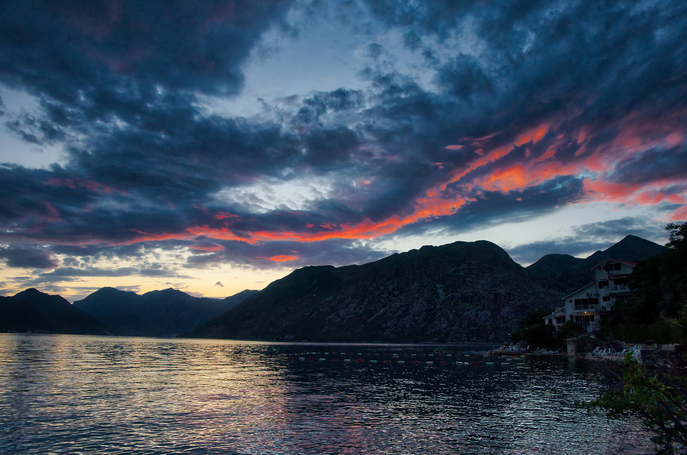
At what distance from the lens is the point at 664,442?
22.5m

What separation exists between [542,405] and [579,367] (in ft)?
141

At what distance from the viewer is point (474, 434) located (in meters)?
25.2

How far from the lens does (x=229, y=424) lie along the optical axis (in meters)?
28.1

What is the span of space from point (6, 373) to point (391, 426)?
59.9 meters

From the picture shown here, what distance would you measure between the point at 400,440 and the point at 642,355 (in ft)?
162

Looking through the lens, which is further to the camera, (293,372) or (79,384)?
(293,372)

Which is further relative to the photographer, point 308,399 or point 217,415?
point 308,399

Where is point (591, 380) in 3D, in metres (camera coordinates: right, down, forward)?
(32.31, 19.99, 50.97)

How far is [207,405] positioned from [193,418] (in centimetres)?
631

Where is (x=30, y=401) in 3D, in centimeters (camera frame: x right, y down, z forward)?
(-2813, 1569, 3516)

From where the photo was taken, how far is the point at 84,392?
41344 mm

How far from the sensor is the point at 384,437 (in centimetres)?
2434

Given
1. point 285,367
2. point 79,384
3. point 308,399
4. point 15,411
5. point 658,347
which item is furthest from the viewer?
point 285,367

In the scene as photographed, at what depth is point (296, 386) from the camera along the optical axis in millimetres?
48969

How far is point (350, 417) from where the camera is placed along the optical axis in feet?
98.9

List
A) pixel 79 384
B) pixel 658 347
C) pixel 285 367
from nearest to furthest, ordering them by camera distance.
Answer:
1. pixel 79 384
2. pixel 658 347
3. pixel 285 367

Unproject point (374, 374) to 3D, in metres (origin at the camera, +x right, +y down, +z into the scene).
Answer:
(5.11, 24.30, 64.44)

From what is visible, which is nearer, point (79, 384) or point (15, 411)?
point (15, 411)

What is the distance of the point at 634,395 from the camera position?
55.3 ft

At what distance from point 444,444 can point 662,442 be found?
10.5m

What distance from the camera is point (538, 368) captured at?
71938mm

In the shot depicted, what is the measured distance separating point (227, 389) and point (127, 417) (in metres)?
16.8
